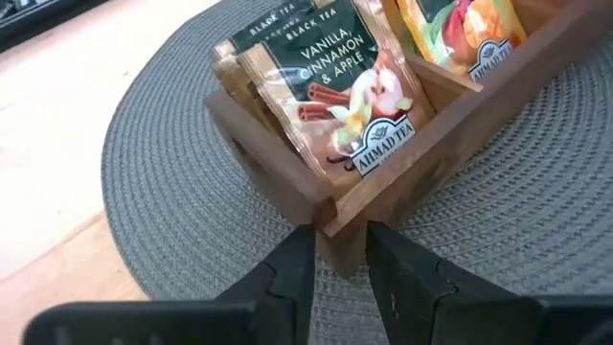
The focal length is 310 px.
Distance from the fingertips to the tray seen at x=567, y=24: 139mm.
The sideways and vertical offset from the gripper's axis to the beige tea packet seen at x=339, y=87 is 2mm to the right and 46mm up.
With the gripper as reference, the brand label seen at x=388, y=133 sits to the right.
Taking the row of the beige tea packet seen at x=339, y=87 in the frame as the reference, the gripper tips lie below it.
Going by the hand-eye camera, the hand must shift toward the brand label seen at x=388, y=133 up.
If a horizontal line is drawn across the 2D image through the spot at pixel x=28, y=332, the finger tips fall above it.
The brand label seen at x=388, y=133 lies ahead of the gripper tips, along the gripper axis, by 29mm.
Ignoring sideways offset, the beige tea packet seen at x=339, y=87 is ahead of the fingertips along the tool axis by 33mm.
